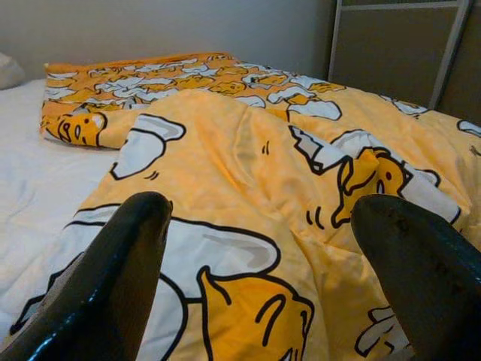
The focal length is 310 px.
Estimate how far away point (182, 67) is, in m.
1.176
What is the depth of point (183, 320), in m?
0.296
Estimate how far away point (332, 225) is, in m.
0.375
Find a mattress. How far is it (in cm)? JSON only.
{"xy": [39, 174], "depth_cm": 50.0}
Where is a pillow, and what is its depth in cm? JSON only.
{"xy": [12, 75], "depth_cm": 103.2}
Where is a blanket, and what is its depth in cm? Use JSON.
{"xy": [267, 278], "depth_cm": 31.8}
